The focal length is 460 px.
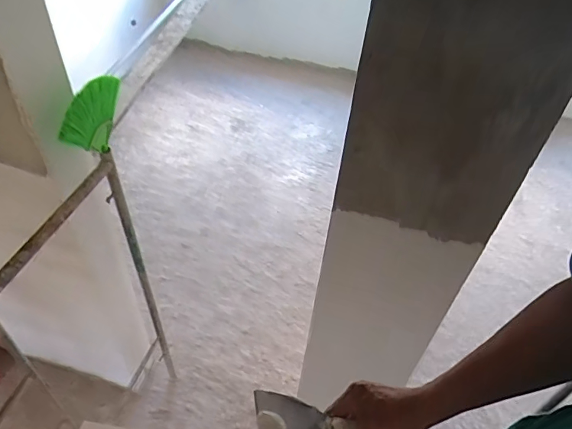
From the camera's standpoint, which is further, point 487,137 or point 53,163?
point 53,163

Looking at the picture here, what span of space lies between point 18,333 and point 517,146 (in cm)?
252.3

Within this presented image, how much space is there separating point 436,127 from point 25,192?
58.75 inches

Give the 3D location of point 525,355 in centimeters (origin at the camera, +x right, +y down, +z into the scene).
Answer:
(24.8, 14.6, 47.6)

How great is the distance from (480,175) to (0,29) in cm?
131.4

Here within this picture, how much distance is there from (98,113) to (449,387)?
139.2cm

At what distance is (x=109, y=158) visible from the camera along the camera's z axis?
1.644 metres

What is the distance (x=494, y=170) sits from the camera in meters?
1.023

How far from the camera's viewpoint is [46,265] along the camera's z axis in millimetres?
2018

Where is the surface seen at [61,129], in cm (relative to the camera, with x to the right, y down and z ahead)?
(-69.1, -26.2, 141.4)

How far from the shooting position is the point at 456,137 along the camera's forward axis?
977mm

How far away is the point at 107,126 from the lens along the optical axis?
5.271 feet

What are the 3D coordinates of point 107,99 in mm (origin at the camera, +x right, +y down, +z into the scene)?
(-594, -382, 1529)

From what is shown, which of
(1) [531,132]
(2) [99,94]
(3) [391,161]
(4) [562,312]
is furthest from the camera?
(2) [99,94]

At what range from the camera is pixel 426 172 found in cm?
106.9

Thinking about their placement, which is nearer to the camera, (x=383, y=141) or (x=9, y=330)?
(x=383, y=141)

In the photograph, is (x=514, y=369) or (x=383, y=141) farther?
(x=383, y=141)

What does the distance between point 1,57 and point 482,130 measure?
1.242m

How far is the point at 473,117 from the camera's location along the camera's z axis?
0.928 m

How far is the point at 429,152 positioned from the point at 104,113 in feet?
3.549

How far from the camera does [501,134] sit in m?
0.938

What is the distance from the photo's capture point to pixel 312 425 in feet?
1.661

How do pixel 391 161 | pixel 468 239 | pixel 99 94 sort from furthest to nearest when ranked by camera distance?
pixel 99 94
pixel 468 239
pixel 391 161
